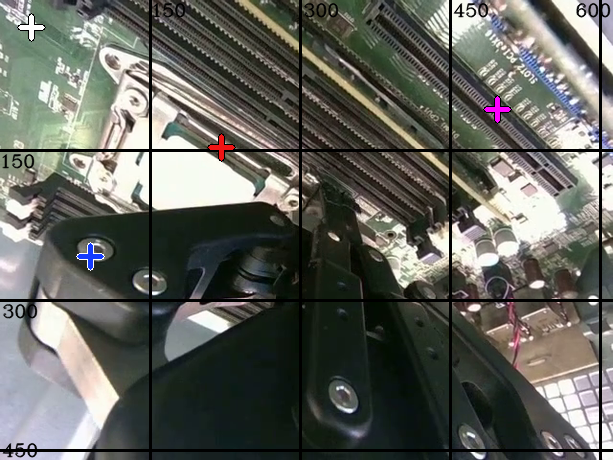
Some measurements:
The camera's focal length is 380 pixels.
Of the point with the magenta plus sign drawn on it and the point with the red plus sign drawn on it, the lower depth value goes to the point with the magenta plus sign drawn on it.
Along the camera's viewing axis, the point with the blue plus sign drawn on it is 6.9 cm out.
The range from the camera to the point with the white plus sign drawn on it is 12.7 cm.
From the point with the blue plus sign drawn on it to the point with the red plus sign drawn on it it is 8.4 cm.
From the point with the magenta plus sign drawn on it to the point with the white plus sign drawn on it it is 15.4 cm.
